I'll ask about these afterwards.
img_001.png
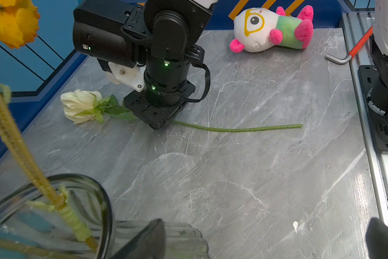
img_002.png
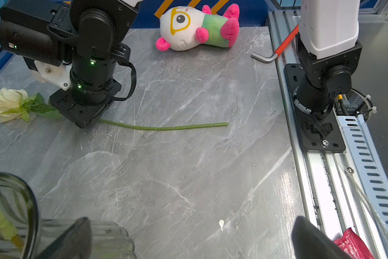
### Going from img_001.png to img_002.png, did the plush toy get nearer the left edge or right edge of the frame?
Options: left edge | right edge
left edge

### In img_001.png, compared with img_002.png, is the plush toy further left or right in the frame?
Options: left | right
right

